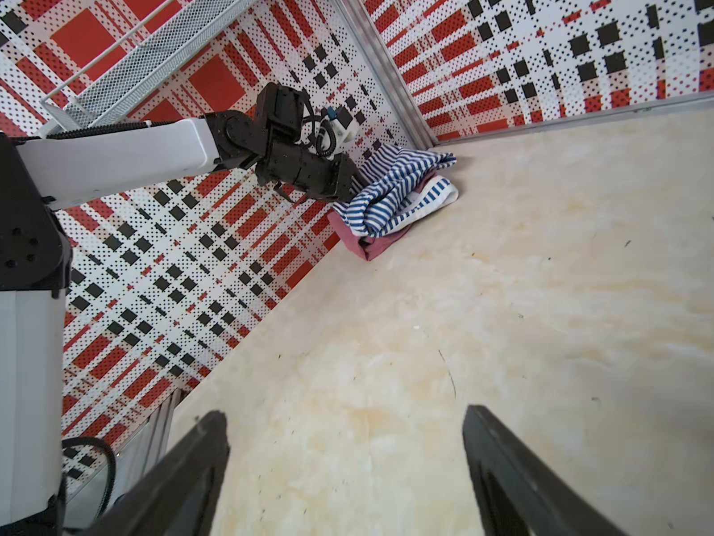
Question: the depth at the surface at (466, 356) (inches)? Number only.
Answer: 10.4

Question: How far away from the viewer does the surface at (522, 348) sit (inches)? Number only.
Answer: 9.5

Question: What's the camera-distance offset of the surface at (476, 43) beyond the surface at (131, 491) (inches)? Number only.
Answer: 16.1

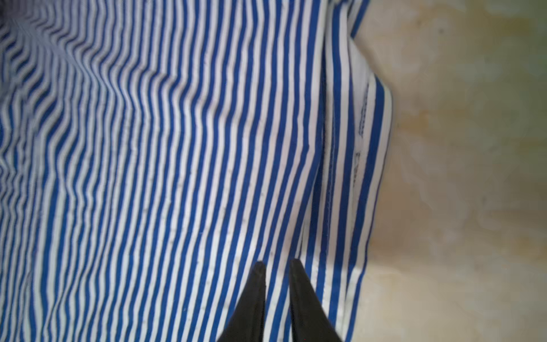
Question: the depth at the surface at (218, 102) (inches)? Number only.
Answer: 5.1

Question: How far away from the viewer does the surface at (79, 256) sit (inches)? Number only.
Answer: 6.2

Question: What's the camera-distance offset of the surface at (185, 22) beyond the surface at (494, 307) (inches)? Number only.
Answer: 1.1

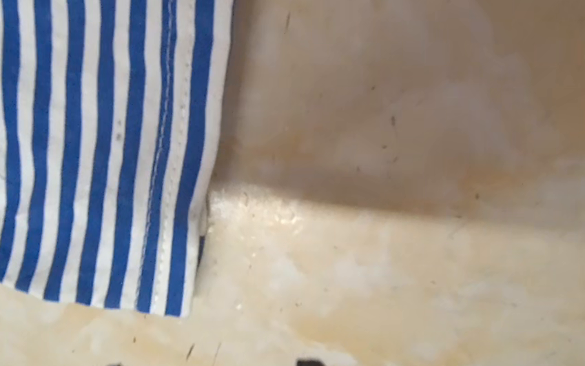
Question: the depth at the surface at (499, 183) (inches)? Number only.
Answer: 5.2

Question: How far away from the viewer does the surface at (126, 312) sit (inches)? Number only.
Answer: 5.8

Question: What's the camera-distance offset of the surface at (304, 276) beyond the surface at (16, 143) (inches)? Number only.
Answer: 0.9

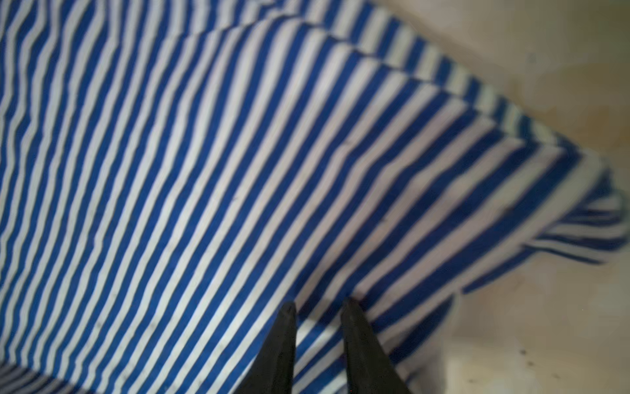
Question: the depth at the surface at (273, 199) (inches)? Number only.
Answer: 3.6

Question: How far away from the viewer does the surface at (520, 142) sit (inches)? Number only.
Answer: 2.9

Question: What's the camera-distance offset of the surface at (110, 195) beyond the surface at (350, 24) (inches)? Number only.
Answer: 1.2

